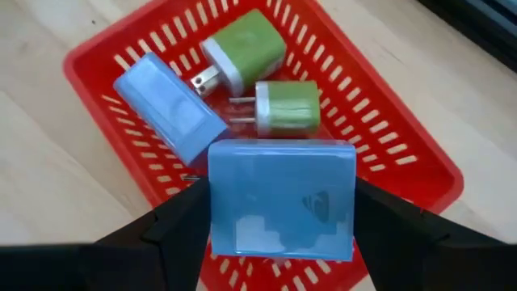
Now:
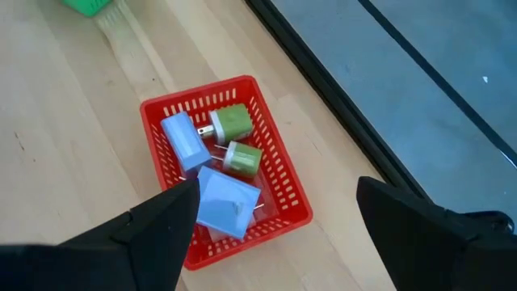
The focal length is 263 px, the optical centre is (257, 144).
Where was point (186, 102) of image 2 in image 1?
[152, 34]
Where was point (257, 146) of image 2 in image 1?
[300, 79]
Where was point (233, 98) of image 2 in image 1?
[235, 4]
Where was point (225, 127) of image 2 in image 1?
[239, 62]
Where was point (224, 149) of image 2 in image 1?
[249, 100]
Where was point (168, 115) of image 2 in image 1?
[128, 70]
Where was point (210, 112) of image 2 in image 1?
[203, 44]
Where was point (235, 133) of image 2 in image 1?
[258, 68]
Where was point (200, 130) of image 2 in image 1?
[197, 80]
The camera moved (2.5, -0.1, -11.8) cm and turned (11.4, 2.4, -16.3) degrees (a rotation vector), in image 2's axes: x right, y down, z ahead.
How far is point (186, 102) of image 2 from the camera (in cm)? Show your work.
Same point in image 1: (152, 34)
Lens distortion: small
Without the rotation = (152, 34) rotated by (-11.4, -2.4, 16.3) degrees = (173, 65)
Disparity in y = 65 - 102 = -37 px
Pixels from centre = 65 - 144 = -79 px
Depth = (focal length * move down - pixels from centre * move ahead) / disparity = (263 * (-0.1) - (-79) * (-11.8)) / (-37) = (-26.3 - 932.2) / (-37) = -958.5 / (-37) = 25.9 cm
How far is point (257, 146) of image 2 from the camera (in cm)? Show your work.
Same point in image 1: (300, 79)
Lens distortion: small
Without the rotation = (300, 79) rotated by (-11.4, -2.4, 16.3) degrees = (297, 145)
Disparity in x = 297 - 257 = 40 px
Pixels from centre = 297 - 257 = 40 px
Depth = (focal length * move right - pixels from centre * move ahead) / disparity = (263 * 2.5 - 40 * (-11.8)) / 40 = (657.5 - (-472)) / 40 = 1129.5 / 40 = 28.2 cm
